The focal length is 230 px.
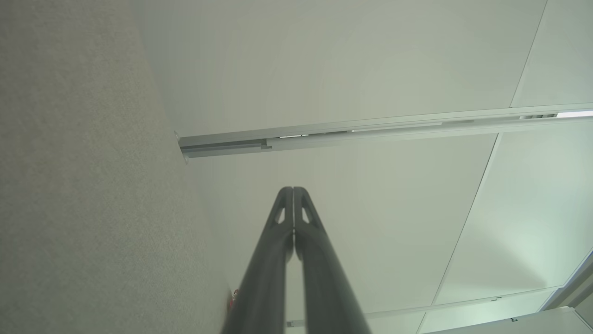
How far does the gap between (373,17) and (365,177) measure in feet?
1.496

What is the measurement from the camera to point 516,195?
857 mm

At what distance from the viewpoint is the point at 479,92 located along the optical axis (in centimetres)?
64.8

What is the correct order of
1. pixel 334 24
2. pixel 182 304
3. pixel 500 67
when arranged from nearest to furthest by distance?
pixel 182 304 → pixel 334 24 → pixel 500 67

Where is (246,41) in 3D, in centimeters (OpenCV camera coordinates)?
(-12.0, -32.3, 53.8)

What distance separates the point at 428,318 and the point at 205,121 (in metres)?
1.499

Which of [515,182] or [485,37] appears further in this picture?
[515,182]

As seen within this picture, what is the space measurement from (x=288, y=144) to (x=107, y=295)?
56.5cm

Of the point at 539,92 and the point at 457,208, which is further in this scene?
the point at 457,208

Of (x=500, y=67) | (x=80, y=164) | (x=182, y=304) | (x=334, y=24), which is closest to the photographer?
(x=80, y=164)

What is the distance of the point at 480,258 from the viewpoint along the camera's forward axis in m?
1.018

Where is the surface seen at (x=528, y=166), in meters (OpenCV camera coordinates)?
(0.852, -0.036, 0.797)

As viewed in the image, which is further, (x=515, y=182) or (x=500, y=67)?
(x=515, y=182)

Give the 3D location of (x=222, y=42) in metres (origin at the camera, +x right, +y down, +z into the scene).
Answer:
(-0.175, -0.318, 0.534)

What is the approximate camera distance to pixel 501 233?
949 millimetres

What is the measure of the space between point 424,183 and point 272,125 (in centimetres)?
57.0

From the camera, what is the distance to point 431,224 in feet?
2.948

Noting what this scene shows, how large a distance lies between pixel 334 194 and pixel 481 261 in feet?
2.754

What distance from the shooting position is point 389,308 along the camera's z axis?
116.2 cm

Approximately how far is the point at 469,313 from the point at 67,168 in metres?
1.782

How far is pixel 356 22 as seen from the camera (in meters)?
0.537

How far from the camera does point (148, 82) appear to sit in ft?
0.981

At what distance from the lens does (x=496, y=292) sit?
117.0 cm
